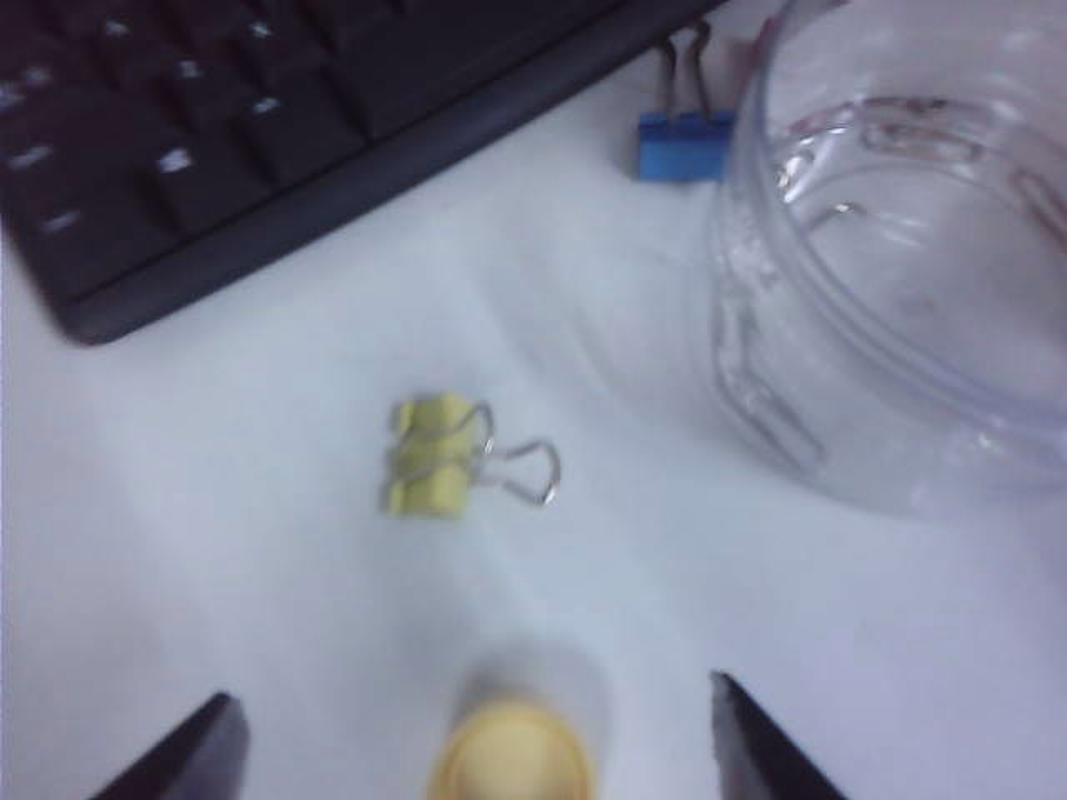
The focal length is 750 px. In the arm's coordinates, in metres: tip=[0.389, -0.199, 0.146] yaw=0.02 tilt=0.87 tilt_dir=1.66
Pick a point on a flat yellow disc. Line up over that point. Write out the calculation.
Flat yellow disc: pixel (512, 760)
Spot straight below the gripper: (525, 701)
Gap right in the picture ~ -0.003 m
Gap up in the picture ~ -0.011 m
Picture right, in the arm's axes = (cos(yaw), sin(yaw)) = (cos(0.02), sin(0.02)) = (1.000, 0.020)
Picture up, in the arm's axes = (-sin(yaw), cos(yaw)) = (-0.020, 1.000)
Move = gap right * picture right + gap up * picture up = -0.003 * (1.000, 0.020) + (-0.011) * (-0.020, 1.000) = (-0.003, -0.011) m
New position = tip + move = (0.389, -0.199) + (-0.003, -0.011) = (0.386, -0.210) m
Length of the move = sqrt((-0.003)**2 + (-0.011)**2) = 0.011 m
Already lined up (within 0.02 m)? 0.011 < 0.02, so yes
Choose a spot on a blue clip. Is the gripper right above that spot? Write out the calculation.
Blue clip: pixel (681, 144)
Spot straight below the gripper: (525, 701)
Gap right in the picture ~ 0.036 m
Gap up in the picture ~ 0.128 m
Picture right, in the arm's axes = (cos(yaw), sin(yaw)) = (cos(0.02), sin(0.02)) = (1.000, 0.020)
Picture up, in the arm's axes = (-sin(yaw), cos(yaw)) = (-0.020, 1.000)
Move = gap right * picture right + gap up * picture up = 0.036 * (1.000, 0.020) + 0.128 * (-0.020, 1.000) = (0.033, 0.129) m
New position = tip + move = (0.389, -0.199) + (0.033, 0.129) = (0.422, -0.070) m
Length of the move = sqrt(0.033**2 + 0.129**2) = 0.133 m
Lined up (within 0.02 m)? 0.133 >= 0.02, so no
